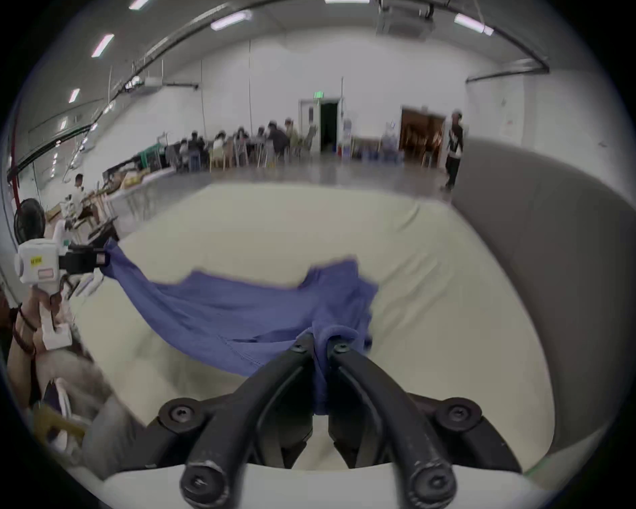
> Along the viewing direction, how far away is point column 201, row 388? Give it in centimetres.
Roughly 27.5 centimetres
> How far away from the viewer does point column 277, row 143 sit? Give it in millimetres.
Roughly 4030 millimetres
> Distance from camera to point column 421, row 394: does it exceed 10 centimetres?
Yes
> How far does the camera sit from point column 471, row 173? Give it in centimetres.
Roughly 79.0 centimetres
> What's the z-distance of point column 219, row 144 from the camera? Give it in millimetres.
Roughly 4164 millimetres
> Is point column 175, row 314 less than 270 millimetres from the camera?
No
